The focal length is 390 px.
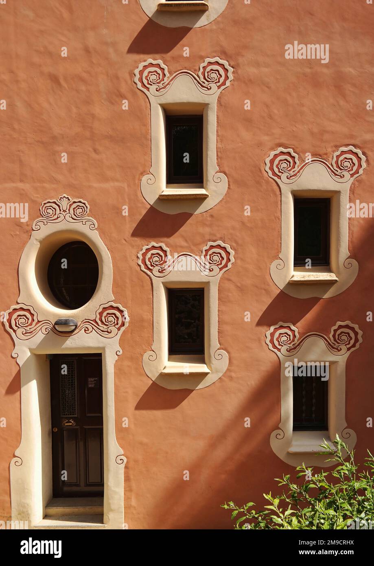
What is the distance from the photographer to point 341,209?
5.45 m

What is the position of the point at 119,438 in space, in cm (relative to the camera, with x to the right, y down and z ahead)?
(-95, 218, 547)

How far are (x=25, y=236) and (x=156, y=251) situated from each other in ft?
6.09

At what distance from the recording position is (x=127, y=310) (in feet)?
17.9

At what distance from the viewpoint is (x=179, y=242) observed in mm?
5434

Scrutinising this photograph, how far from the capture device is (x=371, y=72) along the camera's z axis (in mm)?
5363

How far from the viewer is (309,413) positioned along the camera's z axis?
5.75m

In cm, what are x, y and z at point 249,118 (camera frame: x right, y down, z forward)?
(87, -227, 539)

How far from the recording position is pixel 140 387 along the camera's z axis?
5.47 m

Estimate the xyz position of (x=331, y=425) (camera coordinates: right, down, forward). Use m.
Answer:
(2.06, 2.04, 5.58)

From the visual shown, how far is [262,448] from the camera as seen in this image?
18.0 feet

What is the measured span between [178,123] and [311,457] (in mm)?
5139

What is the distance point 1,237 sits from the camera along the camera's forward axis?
5.48 metres

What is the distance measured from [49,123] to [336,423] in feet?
19.0

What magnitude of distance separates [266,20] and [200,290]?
3.81 m

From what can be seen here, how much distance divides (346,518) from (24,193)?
577 centimetres

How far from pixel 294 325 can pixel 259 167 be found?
7.46 feet

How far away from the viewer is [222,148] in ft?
17.8
